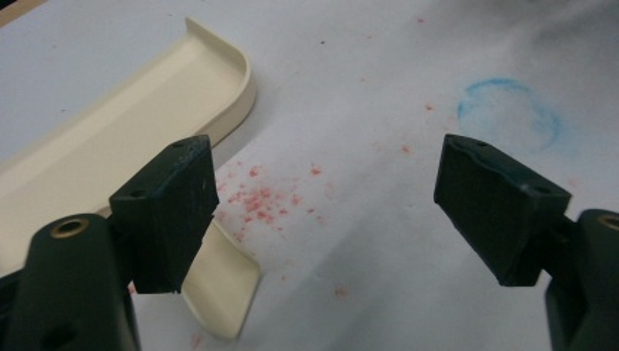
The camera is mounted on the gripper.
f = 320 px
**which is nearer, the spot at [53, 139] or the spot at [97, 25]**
spot at [53, 139]

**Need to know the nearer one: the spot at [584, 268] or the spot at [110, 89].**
spot at [584, 268]

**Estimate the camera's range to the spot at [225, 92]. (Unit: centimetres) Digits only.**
19.6

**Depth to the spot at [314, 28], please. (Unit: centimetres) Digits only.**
21.5

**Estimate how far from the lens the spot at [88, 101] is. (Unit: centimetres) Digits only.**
21.8

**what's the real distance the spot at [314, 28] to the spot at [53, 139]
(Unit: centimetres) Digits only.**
18.5

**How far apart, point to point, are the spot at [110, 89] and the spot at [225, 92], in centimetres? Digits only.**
8.9

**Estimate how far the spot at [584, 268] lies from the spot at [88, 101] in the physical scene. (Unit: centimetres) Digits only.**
26.8

